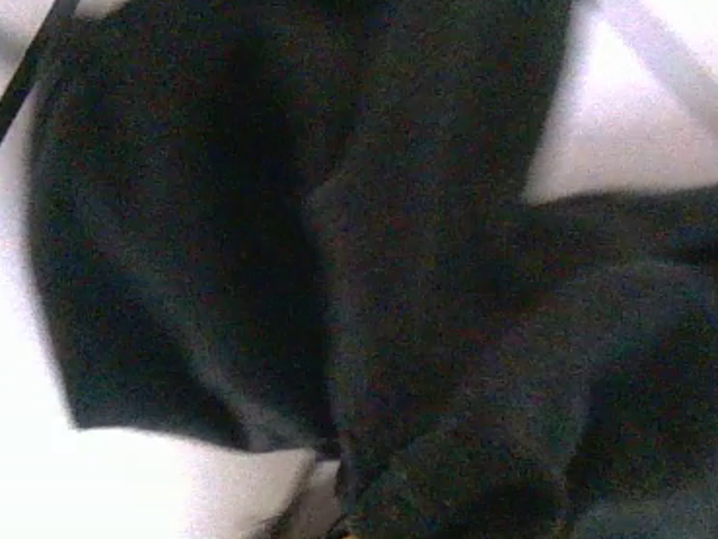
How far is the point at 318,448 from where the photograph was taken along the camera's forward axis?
0.620 ft

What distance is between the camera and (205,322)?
16.3cm

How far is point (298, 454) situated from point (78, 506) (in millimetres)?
53

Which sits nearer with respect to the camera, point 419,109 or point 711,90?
point 419,109

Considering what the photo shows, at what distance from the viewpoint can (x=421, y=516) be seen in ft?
0.265

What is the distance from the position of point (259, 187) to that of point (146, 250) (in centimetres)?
2.7

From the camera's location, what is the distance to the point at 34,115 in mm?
155

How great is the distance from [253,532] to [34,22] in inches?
4.95

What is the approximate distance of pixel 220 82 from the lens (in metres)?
0.164

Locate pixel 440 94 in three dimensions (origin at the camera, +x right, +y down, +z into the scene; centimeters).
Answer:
(1.7, -3.6, 16.2)

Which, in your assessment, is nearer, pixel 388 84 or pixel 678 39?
pixel 388 84

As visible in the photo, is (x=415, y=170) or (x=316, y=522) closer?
(x=415, y=170)

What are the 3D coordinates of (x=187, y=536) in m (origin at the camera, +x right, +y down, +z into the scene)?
(-0.041, 0.064, 0.184)

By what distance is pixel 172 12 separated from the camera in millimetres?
160

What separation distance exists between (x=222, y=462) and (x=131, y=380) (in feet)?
0.110

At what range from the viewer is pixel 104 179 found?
15.4 centimetres

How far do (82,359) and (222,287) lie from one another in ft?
0.107

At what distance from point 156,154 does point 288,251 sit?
1.35 inches

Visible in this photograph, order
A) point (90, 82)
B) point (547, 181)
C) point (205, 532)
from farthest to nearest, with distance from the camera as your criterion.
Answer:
1. point (547, 181)
2. point (205, 532)
3. point (90, 82)

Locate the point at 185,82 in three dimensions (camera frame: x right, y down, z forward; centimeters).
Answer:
(-3.6, -3.8, 16.1)

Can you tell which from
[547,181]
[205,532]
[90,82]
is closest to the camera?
[90,82]

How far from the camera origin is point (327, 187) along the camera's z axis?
15.9cm

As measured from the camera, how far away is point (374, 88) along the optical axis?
0.159 m
